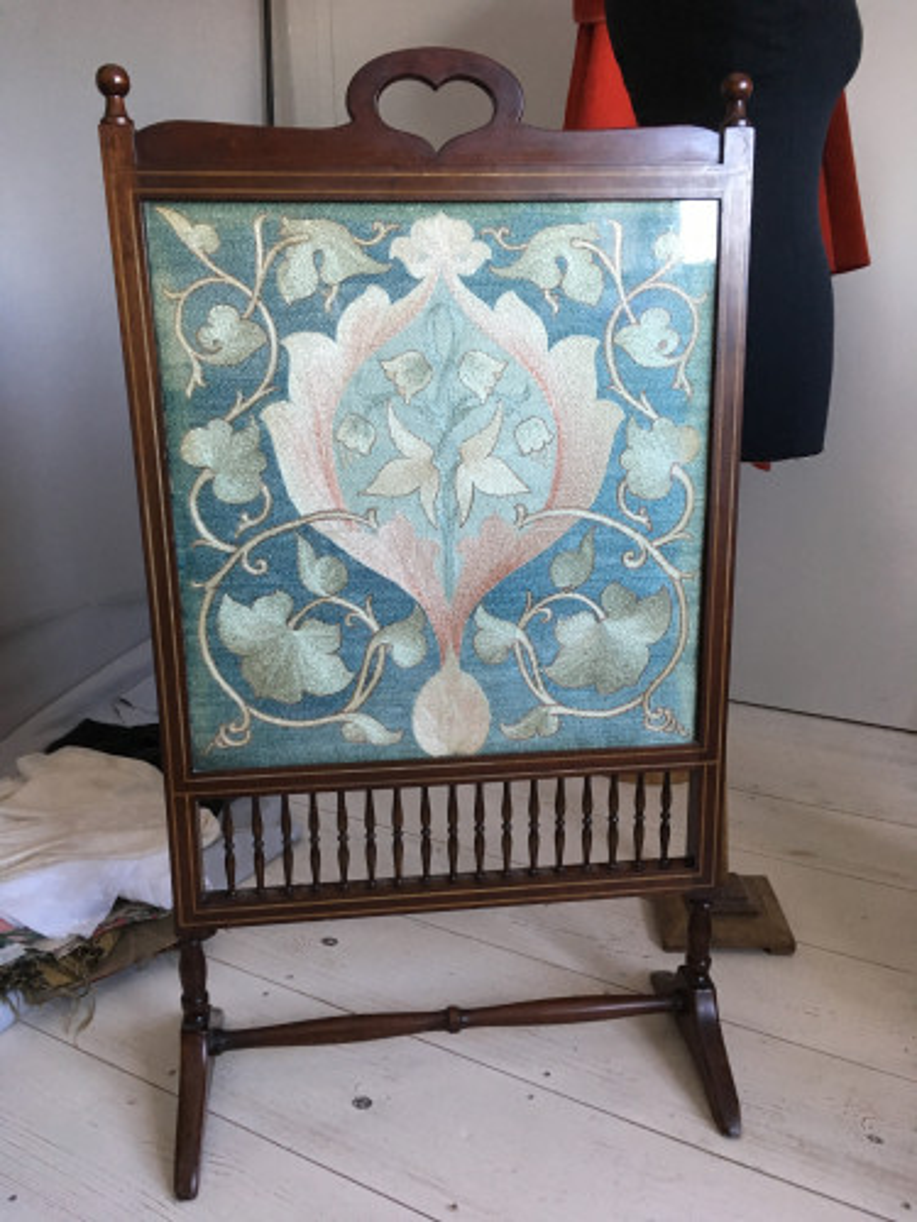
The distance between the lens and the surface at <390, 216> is 5 feet.
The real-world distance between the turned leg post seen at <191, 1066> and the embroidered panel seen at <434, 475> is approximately 2 feet.
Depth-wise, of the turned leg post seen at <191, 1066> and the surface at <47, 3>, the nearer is the turned leg post seen at <191, 1066>.
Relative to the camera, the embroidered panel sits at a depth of 5 feet.
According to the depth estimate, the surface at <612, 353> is 5 feet from the camera.
